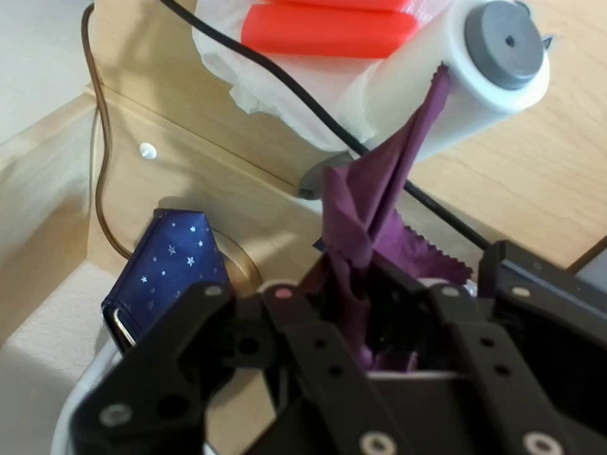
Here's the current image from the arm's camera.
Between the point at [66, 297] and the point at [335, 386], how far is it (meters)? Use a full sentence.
The segment joining the point at [335, 386] and the point at [66, 297] has a length of 0.549 m.
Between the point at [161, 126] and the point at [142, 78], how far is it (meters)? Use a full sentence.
The segment joining the point at [142, 78] and the point at [161, 126] has a length of 0.045 m.
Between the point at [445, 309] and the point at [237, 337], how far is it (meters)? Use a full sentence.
The segment joining the point at [237, 337] and the point at [445, 309] has a length of 0.054 m.
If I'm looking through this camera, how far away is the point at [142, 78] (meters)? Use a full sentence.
Seen from the camera, the point at [142, 78] lies at a depth of 0.411 m.
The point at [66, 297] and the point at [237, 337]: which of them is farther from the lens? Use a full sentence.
Between the point at [237, 337] and the point at [66, 297], the one that lies farther from the camera is the point at [66, 297].
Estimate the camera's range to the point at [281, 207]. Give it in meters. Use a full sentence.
The point at [281, 207] has a depth from the camera of 0.441 m.
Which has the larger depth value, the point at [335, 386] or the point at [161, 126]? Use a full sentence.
Of the point at [335, 386] and the point at [161, 126], the one with the larger depth is the point at [161, 126].
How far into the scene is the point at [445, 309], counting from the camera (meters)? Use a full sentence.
The camera is separated from the point at [445, 309] by 0.124 m.
